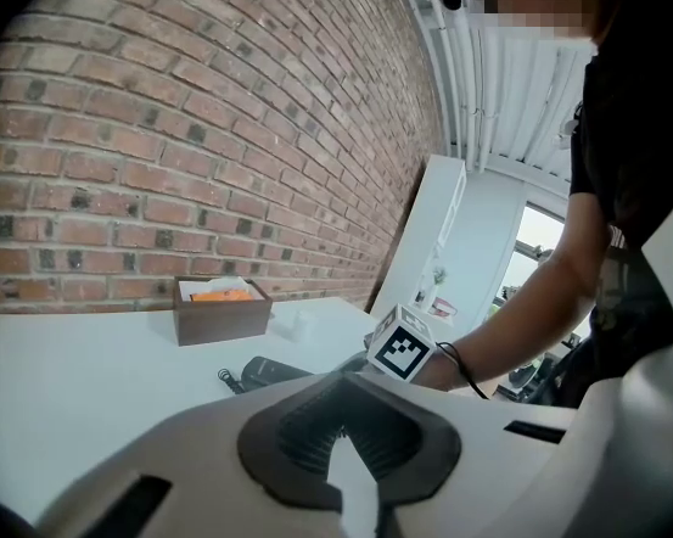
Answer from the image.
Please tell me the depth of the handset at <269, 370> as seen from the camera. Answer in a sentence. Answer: The range from the camera to the handset at <269, 370> is 25.4 centimeters.
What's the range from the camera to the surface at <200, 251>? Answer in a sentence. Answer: The estimated depth of the surface at <200, 251> from the camera is 40.0 centimeters.
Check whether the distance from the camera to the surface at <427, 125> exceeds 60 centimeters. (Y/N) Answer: Y
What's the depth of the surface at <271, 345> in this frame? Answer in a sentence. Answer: From where the picture was taken, the surface at <271, 345> is about 40.4 centimeters away.
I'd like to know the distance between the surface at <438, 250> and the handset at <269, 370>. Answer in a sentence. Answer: Measured point to point, the surface at <438, 250> and the handset at <269, 370> are 145.4 centimeters apart.
